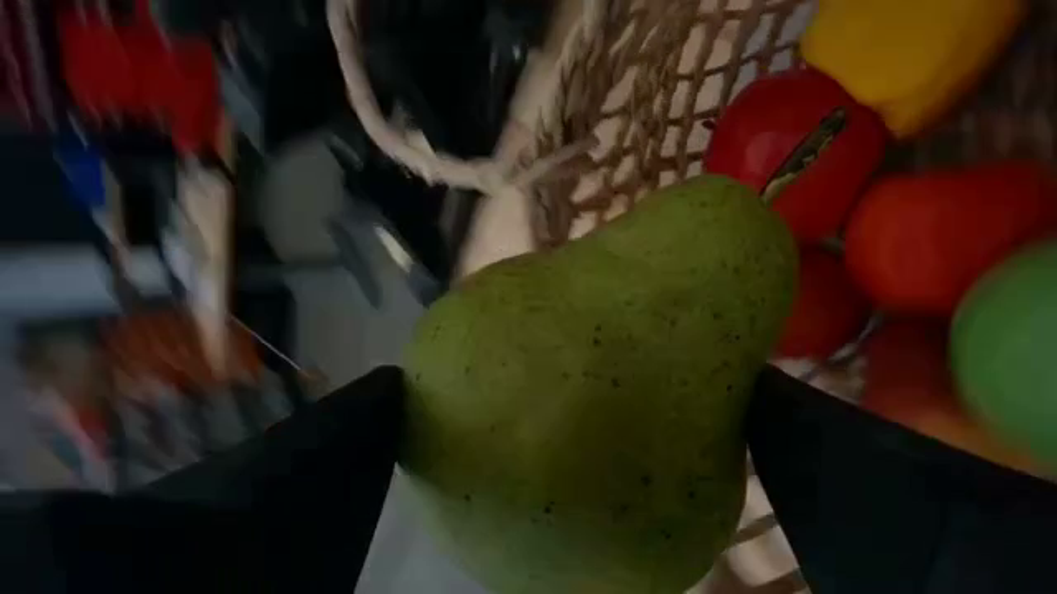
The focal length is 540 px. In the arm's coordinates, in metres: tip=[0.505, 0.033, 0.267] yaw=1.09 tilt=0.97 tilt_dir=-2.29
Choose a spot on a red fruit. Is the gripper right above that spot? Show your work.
Red fruit: pixel (937, 225)
Spot straight below the gripper: (581, 395)
Error right in the image: about 0.003 m
Error up in the image: about 0.032 m
Image right, in the arm's axes = (cos(yaw), sin(yaw)) = (cos(1.09), sin(1.09)) = (0.462, 0.887)
Image up, in the arm's axes = (-sin(yaw), cos(yaw)) = (-0.887, 0.462)
Move = error right * image right + error up * image up = 0.003 * (0.462, 0.887) + 0.032 * (-0.887, 0.462) = (-0.027, 0.017) m
Target = tip + move = (0.505, 0.033) + (-0.027, 0.017) = (0.478, 0.050) m
Distance to move = sqrt((-0.027)^2 + 0.017^2) = 0.032 m
Lined up (within 0.02 m)? 0.032 >= 0.02, so no
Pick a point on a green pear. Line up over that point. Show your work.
Green pear: pixel (588, 353)
Spot straight below the gripper: (581, 395)
Error right in the image: about 0.016 m
Error up in the image: about 0.014 m
Image right, in the arm's axes = (cos(yaw), sin(yaw)) = (cos(1.09), sin(1.09)) = (0.462, 0.887)
Image up, in the arm's axes = (-sin(yaw), cos(yaw)) = (-0.887, 0.462)
Move = error right * image right + error up * image up = 0.016 * (0.462, 0.887) + 0.014 * (-0.887, 0.462) = (-0.005, 0.021) m
Target = tip + move = (0.505, 0.033) + (-0.005, 0.021) = (0.500, 0.054) m
Distance to move = sqrt((-0.005)^2 + 0.021^2) = 0.022 m
Lined up to begin with (within 0.02 m)? 0.022 >= 0.02, so no
